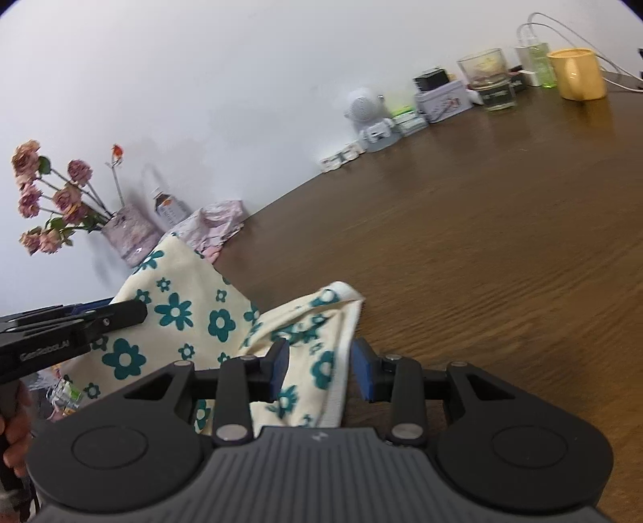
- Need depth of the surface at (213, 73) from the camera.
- roughly 0.543 meters
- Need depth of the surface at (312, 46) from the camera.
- roughly 0.505 meters
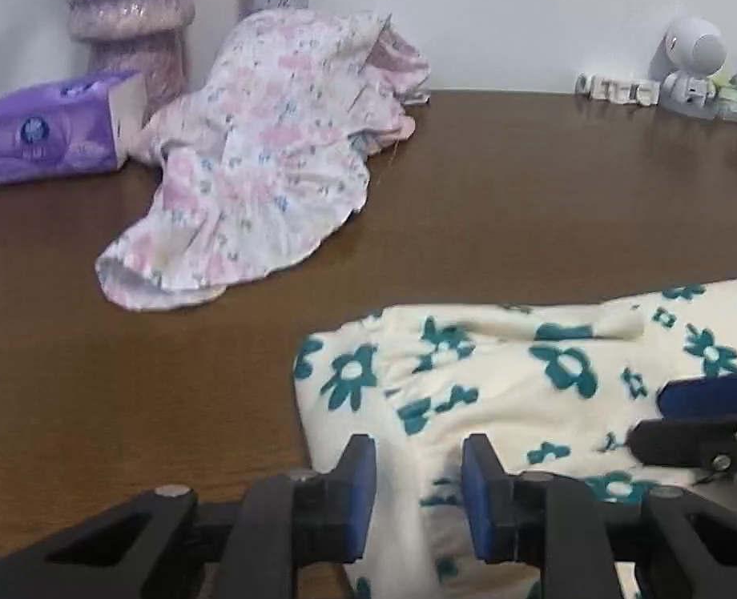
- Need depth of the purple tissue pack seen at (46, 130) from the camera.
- roughly 0.406 meters
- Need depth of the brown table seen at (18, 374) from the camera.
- roughly 0.242 meters
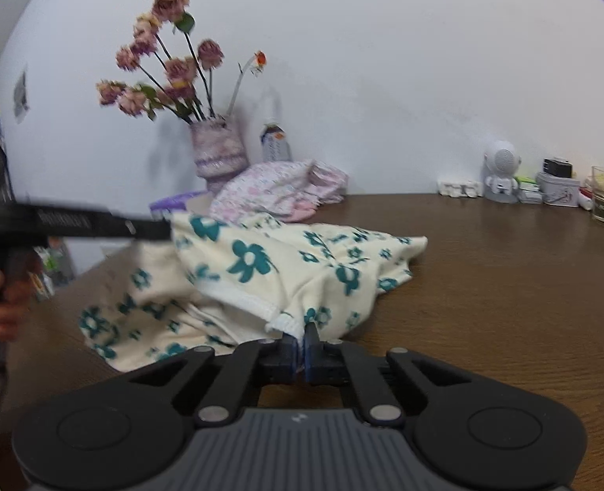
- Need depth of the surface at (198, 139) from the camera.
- roughly 0.665 meters
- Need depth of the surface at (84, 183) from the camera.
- roughly 1.104 meters
